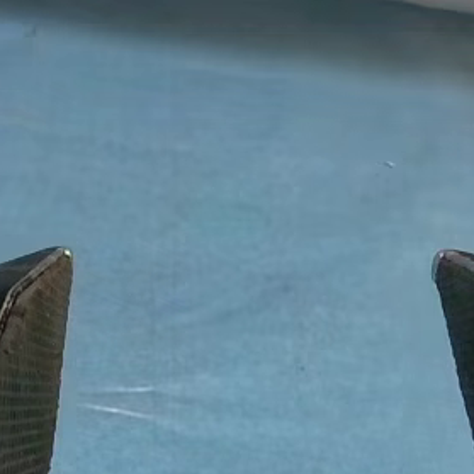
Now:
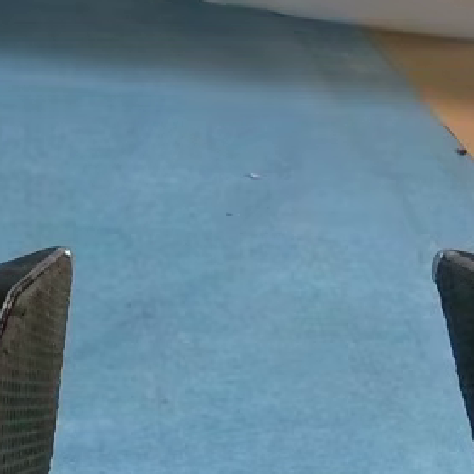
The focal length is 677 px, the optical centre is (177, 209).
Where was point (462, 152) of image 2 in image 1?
out of view
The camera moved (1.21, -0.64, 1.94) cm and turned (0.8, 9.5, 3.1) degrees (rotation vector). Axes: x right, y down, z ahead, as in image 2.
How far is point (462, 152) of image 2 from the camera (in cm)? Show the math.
Same point in image 1: out of view, so can't triangulate
Depth: about 46.5 cm
